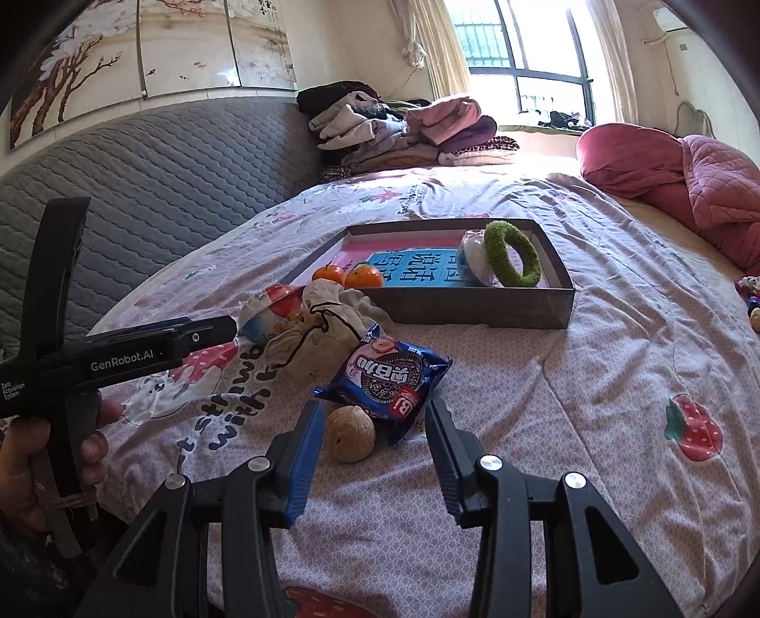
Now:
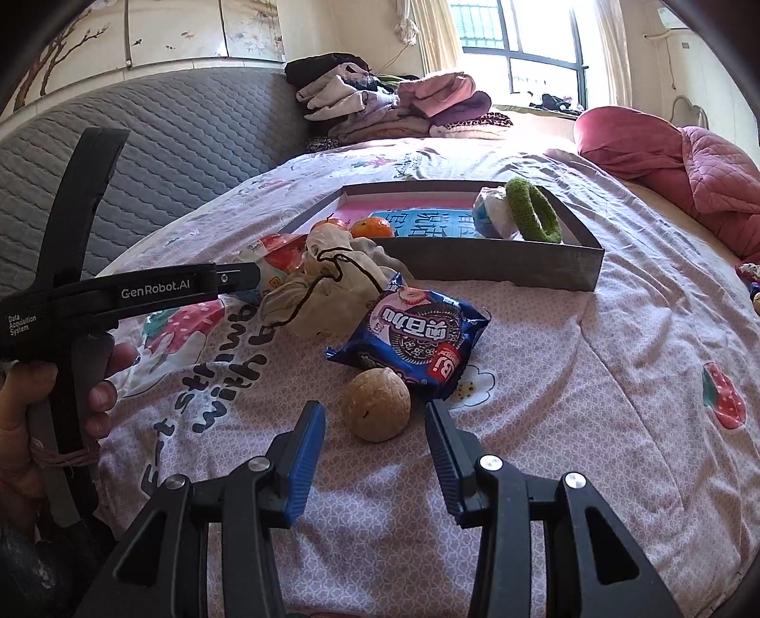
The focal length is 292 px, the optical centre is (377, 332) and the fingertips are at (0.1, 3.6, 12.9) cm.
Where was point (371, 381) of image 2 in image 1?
[342, 416]
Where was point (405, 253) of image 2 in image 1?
[392, 300]
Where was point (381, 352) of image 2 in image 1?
[353, 393]
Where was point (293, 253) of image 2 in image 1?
[293, 302]
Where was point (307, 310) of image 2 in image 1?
[300, 356]
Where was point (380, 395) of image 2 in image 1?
[348, 428]
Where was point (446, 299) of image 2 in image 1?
[411, 348]
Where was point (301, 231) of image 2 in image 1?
[301, 280]
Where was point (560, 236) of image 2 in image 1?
[538, 276]
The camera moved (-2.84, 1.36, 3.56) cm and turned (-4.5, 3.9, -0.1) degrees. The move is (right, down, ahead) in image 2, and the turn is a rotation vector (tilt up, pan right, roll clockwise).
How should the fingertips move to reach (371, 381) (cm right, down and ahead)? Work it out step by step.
In image 1: (342, 416)
Lens distortion: small
Without the rotation = (342, 416) rotated by (4.5, -3.9, 0.1) degrees = (322, 392)
Shift in x = 322 - 371 = -49 px
Pixels from centre = 322 - 377 = -55 px
Depth = (focal length * move right - pixels from centre * move ahead) / shift = (292 * (-2.84) - (-55) * 3.56) / (-49) = (-829.28 - (-195.8)) / (-49) = -633.48 / (-49) = 12.9 cm
Right of the camera = (x - centre x) * depth / focal length = (371 - 377) * 12.9 / 292 = -0.3 cm
Down from the camera = (y - centre y) * depth / focal length = (381 - 332) * 12.9 / 292 = 2.2 cm
From the fingertips = (right, down, depth) - fingertips = (-0.3, 2.2, 12.9) - (0.1, 3.6, 12.9) = (-0.4, -1.4, 0.0) cm
Between the fingers? maybe
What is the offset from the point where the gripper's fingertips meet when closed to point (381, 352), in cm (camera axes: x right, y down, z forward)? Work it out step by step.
In image 1: (353, 393)
Lens distortion: small
Without the rotation = (353, 393) rotated by (4.5, -3.9, 0.1) degrees = (333, 370)
Shift in x = 333 - 381 = -48 px
Pixels from centre = 333 - 377 = -44 px
Depth = (focal length * move right - pixels from centre * move ahead) / shift = (292 * (-2.84) - (-44) * 3.56) / (-48) = (-829.28 - (-156.64)) / (-48) = -672.64 / (-48) = 14.0 cm
Right of the camera = (x - centre x) * depth / focal length = (381 - 377) * 14.0 / 292 = 0.2 cm
Down from the camera = (y - centre y) * depth / focal length = (352 - 332) * 14.0 / 292 = 1.0 cm
From the fingertips = (right, down, depth) - fingertips = (0.2, 1.0, 14.0) - (0.1, 3.6, 12.9) = (0.1, -2.6, 1.1) cm
Between the fingers? no
